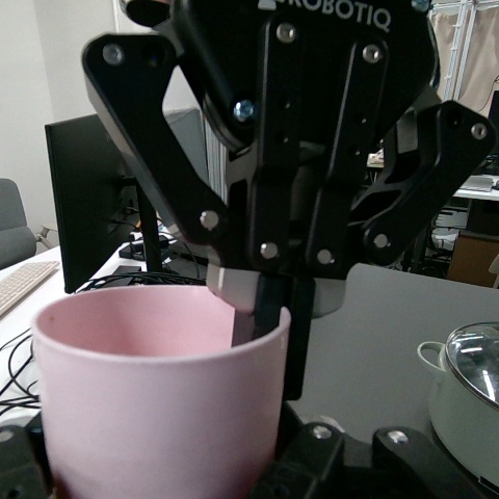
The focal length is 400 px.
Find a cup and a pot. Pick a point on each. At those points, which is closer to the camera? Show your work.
Cup: at (158, 411), depth ≈ 8.5 cm
Pot: at (479, 397), depth ≈ 50.6 cm
Comparison: 8.5 < 50.6
Answer: cup
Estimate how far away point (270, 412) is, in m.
0.10
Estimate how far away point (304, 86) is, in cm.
11.7
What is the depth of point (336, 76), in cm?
12.0
